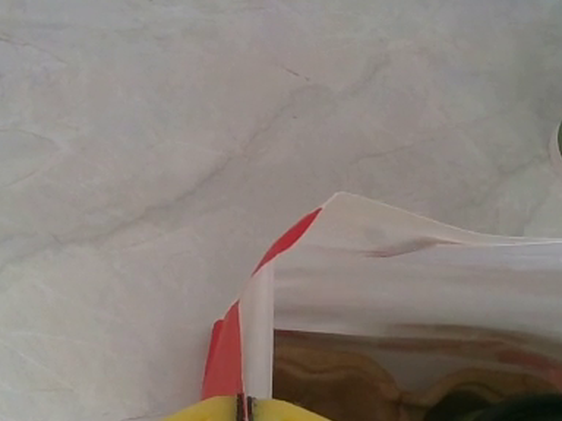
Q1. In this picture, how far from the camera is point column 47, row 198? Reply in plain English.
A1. Point column 47, row 198 lies at roughly 13.2 inches from the camera.

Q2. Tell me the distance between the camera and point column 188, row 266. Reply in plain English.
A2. The distance between the camera and point column 188, row 266 comes out to 13.4 inches.

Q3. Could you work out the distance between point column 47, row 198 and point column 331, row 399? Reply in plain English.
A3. The vector from point column 47, row 198 to point column 331, row 399 has a length of 7.9 inches.

